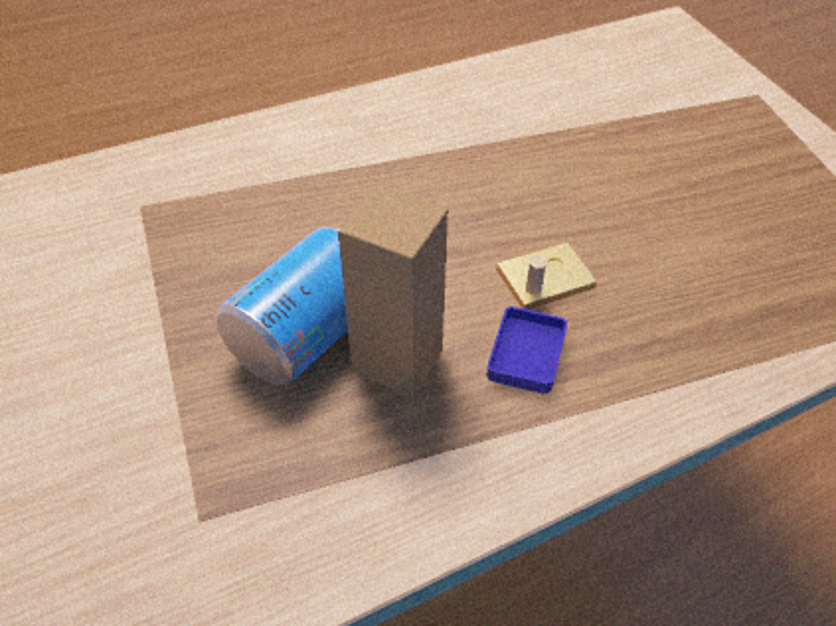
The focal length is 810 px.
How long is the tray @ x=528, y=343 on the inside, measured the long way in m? 0.066
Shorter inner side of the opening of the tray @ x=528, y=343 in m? 0.048
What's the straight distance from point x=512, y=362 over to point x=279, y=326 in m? 0.183
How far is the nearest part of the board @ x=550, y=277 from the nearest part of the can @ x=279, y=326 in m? 0.111
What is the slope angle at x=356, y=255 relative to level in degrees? 90
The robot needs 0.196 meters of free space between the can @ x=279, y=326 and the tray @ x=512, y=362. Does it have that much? no
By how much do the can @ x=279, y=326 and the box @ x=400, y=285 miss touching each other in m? 0.005
